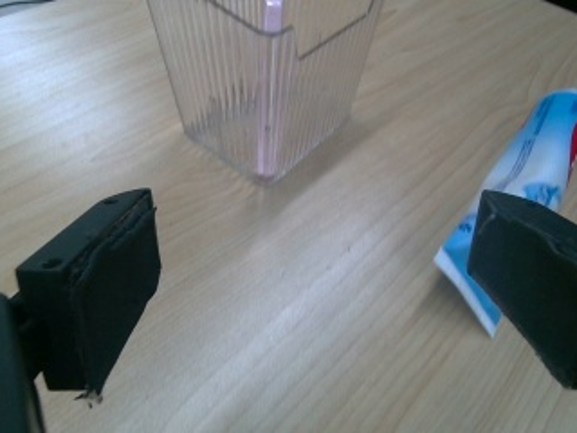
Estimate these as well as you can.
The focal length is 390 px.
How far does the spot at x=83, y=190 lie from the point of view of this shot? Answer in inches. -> 9.5 inches
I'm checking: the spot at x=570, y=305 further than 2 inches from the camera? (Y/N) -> Y
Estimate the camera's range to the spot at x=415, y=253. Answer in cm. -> 23.0 centimetres
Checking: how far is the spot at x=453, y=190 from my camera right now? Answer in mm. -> 260 millimetres
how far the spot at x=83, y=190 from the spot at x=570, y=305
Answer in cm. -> 25.0 centimetres
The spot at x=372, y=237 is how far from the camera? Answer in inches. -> 9.2 inches
